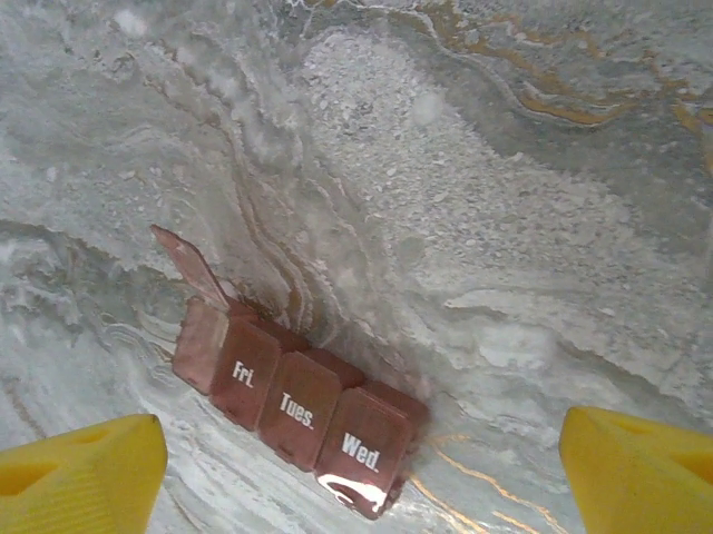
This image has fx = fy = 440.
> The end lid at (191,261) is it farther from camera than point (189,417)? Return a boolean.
False
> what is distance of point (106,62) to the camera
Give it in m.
0.264 m
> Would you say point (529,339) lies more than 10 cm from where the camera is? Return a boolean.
True
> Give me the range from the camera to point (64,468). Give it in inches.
2.7 in
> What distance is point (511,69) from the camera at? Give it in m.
0.150 m
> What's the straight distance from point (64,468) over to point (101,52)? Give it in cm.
28.1 cm
